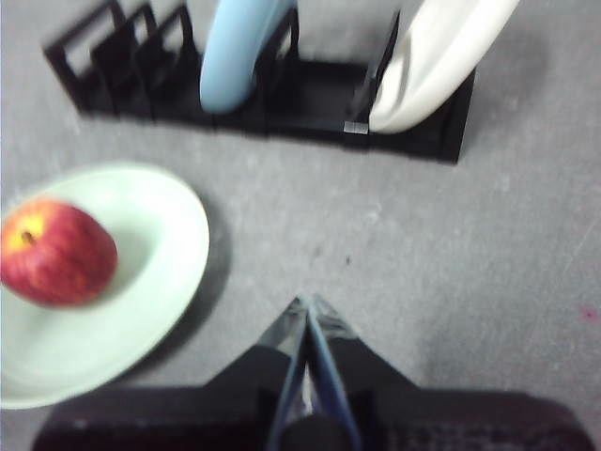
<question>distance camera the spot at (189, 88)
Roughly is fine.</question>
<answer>47 cm</answer>
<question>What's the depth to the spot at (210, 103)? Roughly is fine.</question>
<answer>37 cm</answer>
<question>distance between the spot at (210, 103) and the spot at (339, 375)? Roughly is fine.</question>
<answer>33 cm</answer>
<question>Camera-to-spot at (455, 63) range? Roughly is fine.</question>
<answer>26 cm</answer>
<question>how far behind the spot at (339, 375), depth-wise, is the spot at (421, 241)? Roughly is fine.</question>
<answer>24 cm</answer>
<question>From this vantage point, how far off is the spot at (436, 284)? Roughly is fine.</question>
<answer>30 cm</answer>
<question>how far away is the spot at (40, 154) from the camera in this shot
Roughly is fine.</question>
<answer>45 cm</answer>
